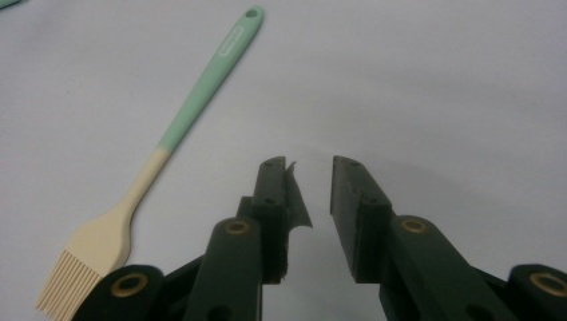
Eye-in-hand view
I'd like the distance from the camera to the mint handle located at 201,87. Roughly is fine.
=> 7in
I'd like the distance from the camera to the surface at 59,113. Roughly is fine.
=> 8in
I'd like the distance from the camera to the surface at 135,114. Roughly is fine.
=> 7in
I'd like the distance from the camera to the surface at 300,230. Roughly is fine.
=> 6in
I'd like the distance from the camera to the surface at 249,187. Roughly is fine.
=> 6in
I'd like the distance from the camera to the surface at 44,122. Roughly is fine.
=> 8in
